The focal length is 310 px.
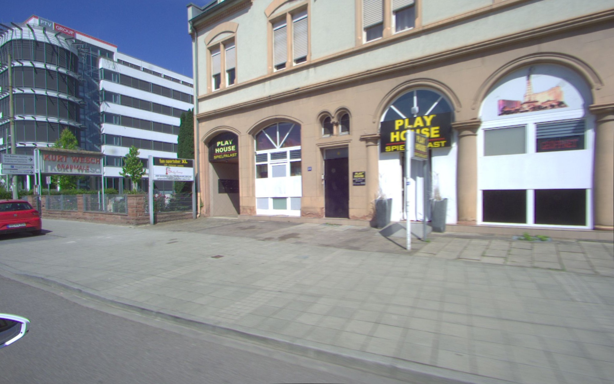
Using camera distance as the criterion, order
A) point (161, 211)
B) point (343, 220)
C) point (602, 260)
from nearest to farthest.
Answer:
point (602, 260), point (343, 220), point (161, 211)

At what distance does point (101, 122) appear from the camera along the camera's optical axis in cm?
4758

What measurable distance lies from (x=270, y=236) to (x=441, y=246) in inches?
183

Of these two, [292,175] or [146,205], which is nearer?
[292,175]

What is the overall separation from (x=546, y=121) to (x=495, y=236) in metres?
2.99

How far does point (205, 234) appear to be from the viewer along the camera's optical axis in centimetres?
1013

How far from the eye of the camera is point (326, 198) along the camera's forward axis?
1159 centimetres

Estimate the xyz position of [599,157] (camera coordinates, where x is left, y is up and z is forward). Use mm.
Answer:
(-6590, 881, 7090)

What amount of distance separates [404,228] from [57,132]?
47.2 metres

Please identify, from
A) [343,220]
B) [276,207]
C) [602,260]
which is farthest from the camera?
[276,207]

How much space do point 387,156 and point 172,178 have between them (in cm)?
1132

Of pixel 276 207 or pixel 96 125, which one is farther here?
pixel 96 125

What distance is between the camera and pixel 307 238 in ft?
29.3

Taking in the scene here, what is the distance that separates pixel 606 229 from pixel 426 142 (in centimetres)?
450

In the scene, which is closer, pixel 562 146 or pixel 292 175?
pixel 562 146

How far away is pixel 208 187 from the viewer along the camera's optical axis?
53.6 ft

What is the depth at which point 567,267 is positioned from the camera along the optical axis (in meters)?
5.38

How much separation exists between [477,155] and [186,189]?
12736mm

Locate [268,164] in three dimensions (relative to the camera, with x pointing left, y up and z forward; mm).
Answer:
(1647, 1378, 13398)

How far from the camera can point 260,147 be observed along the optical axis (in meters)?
13.8

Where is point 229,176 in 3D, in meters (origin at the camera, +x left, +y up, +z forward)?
(4.34, 1.14, 17.42)

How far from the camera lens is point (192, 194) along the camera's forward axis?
52.5ft

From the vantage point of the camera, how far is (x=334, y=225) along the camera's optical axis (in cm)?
1088
